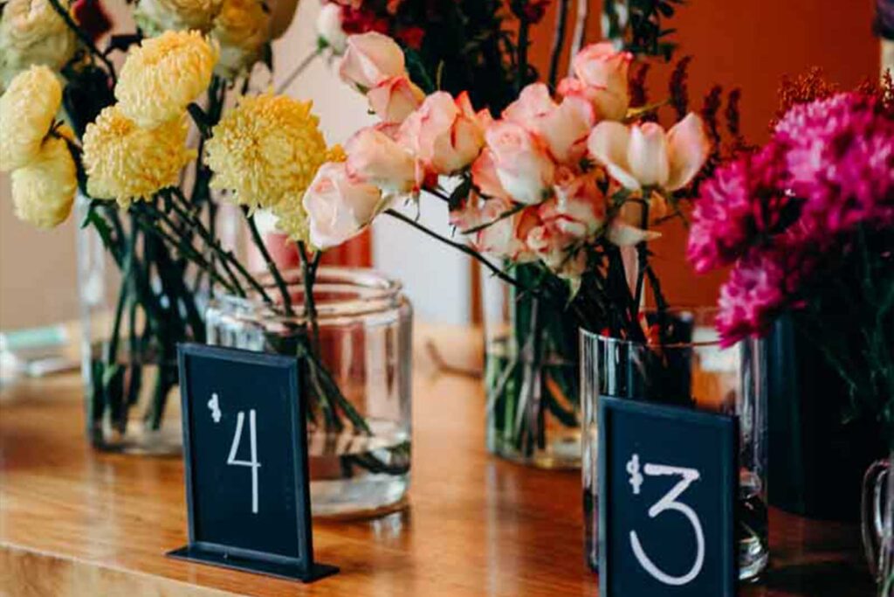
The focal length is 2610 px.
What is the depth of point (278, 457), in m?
2.07
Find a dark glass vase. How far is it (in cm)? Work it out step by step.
Position in the image: (813, 433)
Endpoints: (786, 318), (834, 518)
Size in the image = sqrt((834 - 786)**2 + (518 - 318)**2) = 206 px
Physical size ~ 17.0 cm
Depth = focal length * physical size / size in the image = 2610 * 17.0 / 206 = 215.4 cm
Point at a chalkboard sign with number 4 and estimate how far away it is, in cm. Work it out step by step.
Position in the image: (247, 462)
Endpoints: (227, 348), (266, 573)
Size in the image = sqrt((266 - 227)**2 + (573 - 348)**2) = 228 px
Physical size ~ 18.4 cm
Depth = focal length * physical size / size in the image = 2610 * 18.4 / 228 = 210.6 cm
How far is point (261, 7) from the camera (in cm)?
228.0
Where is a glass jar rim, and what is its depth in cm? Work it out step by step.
Position in the image: (326, 293)
Endpoints: (211, 301), (402, 288)
Size in the image = sqrt((402 - 211)**2 + (301 - 288)**2) = 191 px
Physical size ~ 17.2 cm
Depth = focal length * physical size / size in the image = 2610 * 17.2 / 191 = 235.0 cm
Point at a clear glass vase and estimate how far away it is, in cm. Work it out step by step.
Position in the image: (684, 387)
Endpoints: (586, 331), (768, 557)
Size in the image = sqrt((768 - 586)**2 + (557 - 331)**2) = 290 px
Physical size ~ 22.4 cm
Depth = focal length * physical size / size in the image = 2610 * 22.4 / 290 = 201.6 cm
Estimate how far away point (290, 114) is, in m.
2.08
